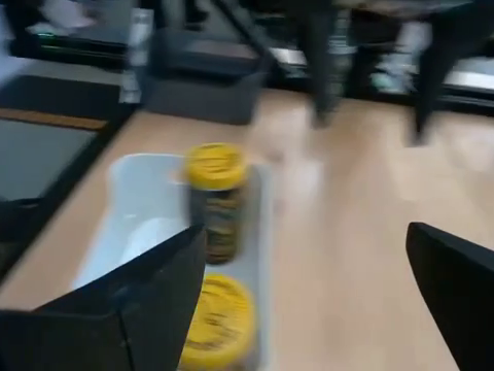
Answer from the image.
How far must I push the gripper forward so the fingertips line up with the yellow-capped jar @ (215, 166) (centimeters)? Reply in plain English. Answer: In the pointing direction, the distance still to close between the jaws and the yellow-capped jar @ (215, 166) is 14.8 cm.
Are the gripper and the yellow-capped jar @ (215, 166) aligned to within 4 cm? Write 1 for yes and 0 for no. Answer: 0
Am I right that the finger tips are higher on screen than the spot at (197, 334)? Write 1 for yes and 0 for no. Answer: 1.
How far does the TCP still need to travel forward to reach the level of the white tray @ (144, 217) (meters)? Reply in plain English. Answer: Projected onto the approach axis, the distance from the fingertips to the white tray @ (144, 217) comes to 0.215 m.
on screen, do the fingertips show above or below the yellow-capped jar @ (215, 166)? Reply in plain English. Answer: In the picture, the fingertips are below the yellow-capped jar @ (215, 166).
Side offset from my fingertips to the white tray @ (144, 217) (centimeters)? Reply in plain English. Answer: The lateral move that lines the hand up with the white tray @ (144, 217) is 14.0 cm left.
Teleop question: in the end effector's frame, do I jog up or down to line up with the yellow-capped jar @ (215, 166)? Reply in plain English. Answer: In the gripper's own frame, the vertical direction toward the yellow-capped jar @ (215, 166) is down.
